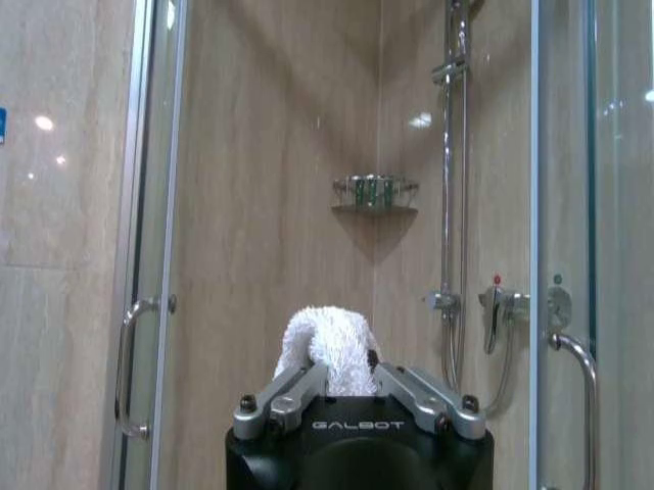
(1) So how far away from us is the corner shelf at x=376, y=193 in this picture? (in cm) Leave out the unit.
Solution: 119.2
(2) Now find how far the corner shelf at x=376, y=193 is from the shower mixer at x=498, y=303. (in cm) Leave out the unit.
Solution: 53.7
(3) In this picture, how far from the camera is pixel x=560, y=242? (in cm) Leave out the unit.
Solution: 40.5
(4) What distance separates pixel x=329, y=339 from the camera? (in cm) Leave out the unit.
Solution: 18.6
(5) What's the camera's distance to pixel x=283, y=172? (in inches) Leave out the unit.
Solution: 43.6
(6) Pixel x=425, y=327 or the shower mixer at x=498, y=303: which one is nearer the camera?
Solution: shower mixer at x=498, y=303
